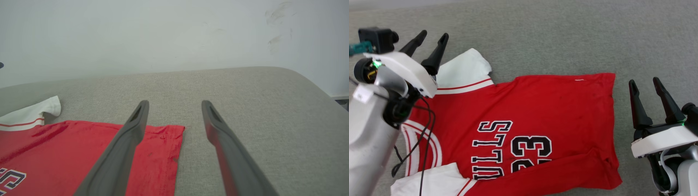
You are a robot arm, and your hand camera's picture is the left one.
the pale wall @ 163,35 depth (from camera) = 48.5 centimeters.
d(the point at 236,68, the point at 222,15) = 19.7 centimeters.
estimated depth of the point at 196,84 = 33.1 centimeters.
